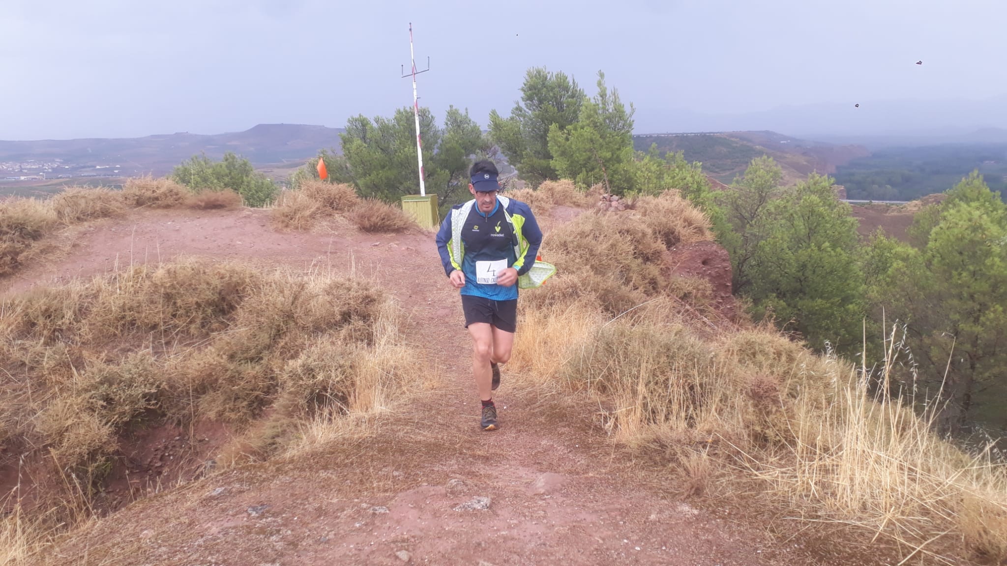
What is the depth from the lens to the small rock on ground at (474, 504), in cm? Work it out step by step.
Edge pixels: (454, 507), (490, 505)
Actual span across the view ≈ 17.5 cm
Span in the image = √((490 − 454)² + (507 − 505)²) = 36 px
Focal length ≈ 560 px
Depth = focal length × actual span ÷ span in the image = 560 × 17.5 ÷ 36 = 272.2 cm
